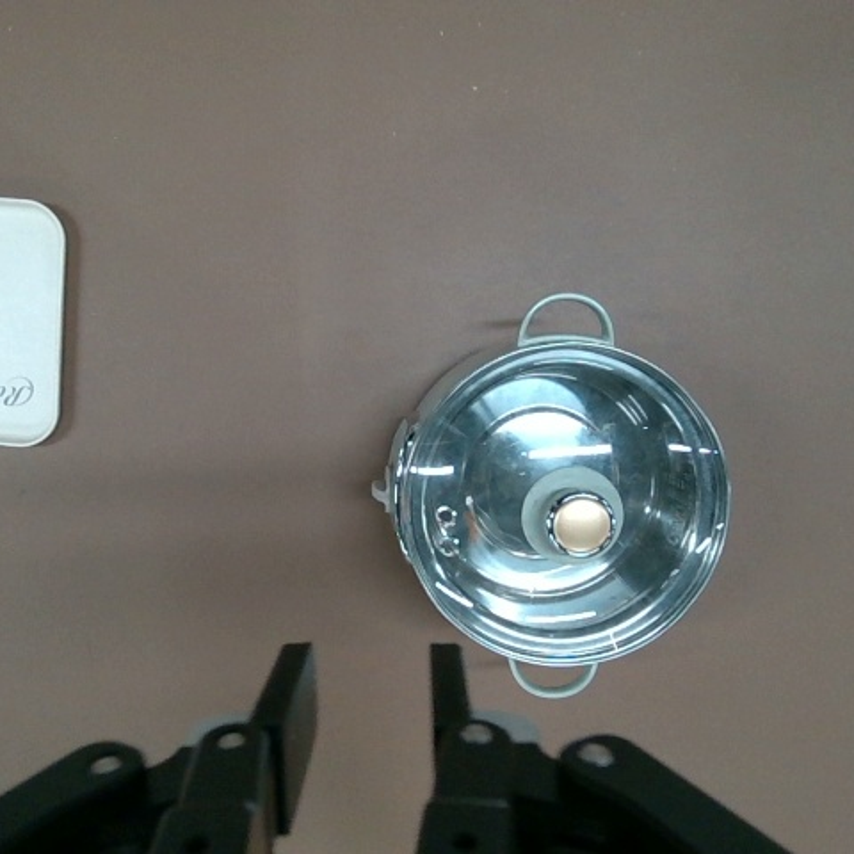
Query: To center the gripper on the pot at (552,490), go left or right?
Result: right
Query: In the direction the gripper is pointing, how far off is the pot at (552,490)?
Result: 29.3 centimetres
